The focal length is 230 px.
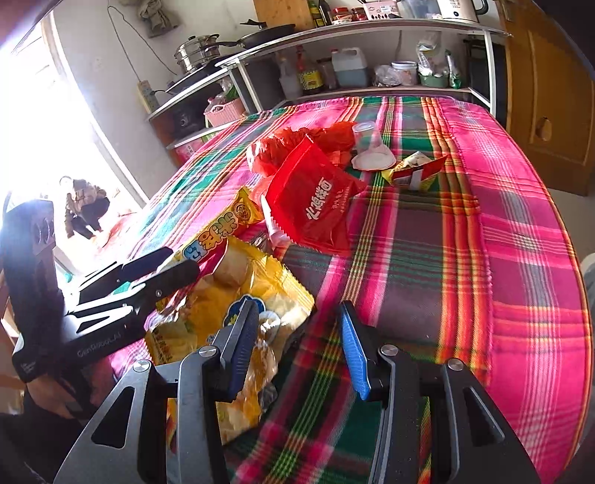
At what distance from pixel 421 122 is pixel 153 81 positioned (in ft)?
5.100

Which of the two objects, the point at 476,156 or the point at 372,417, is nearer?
the point at 372,417

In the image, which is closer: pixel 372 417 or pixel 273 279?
pixel 372 417

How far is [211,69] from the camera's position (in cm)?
75.3

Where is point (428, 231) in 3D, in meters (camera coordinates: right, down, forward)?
(0.094, -0.014, 0.143)

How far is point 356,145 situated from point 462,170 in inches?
4.31

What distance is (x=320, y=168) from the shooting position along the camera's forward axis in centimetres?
17.8

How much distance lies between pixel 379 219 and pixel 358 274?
5.1cm

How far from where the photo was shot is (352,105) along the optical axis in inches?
14.14

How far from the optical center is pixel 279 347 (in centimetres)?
11.0

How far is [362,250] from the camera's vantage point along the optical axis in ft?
0.497

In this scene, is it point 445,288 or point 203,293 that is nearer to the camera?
point 445,288

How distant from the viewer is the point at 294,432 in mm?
89

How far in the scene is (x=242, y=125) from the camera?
1.528 feet

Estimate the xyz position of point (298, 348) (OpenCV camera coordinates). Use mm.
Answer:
(2, 55, 121)

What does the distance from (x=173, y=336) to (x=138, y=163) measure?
4.499ft

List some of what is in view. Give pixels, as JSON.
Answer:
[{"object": "yellow chip bag", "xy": [238, 298]}]

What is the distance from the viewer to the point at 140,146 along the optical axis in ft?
3.342
